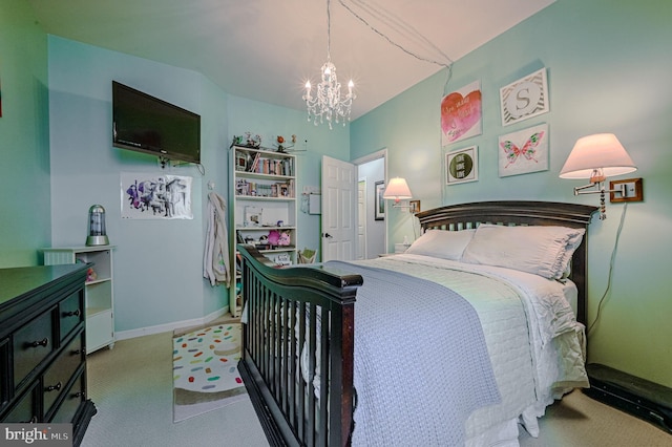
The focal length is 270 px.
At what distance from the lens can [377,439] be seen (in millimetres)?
832

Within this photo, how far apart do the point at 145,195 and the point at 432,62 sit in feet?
11.0

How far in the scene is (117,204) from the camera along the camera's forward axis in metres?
2.73

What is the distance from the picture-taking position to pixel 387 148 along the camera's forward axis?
12.7 ft

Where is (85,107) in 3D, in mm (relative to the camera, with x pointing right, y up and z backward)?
(-2359, 1093, -2578)

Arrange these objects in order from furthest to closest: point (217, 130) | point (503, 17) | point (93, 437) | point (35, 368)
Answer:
point (217, 130), point (503, 17), point (93, 437), point (35, 368)

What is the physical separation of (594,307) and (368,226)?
4.04 m

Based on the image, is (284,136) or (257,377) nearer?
(257,377)

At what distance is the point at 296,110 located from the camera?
163 inches

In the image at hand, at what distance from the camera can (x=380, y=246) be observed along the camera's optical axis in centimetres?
551

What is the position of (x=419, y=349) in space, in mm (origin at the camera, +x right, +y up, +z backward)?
(308, -467, -1011)

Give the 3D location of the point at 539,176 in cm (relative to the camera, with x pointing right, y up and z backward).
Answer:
(167, 38, -225)

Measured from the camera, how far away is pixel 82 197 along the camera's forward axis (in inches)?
102

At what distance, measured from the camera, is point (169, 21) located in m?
2.31

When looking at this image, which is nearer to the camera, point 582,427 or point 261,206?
point 582,427

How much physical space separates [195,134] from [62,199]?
1.32 m

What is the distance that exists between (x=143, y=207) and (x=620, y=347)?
13.7 ft

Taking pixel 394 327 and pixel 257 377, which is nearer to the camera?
pixel 394 327

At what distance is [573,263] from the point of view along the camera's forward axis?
2.04 meters

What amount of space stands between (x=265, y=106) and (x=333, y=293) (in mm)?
3753

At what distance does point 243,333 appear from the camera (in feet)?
6.93

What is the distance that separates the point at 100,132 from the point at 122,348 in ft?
6.74

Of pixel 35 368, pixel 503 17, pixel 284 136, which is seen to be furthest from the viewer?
pixel 284 136
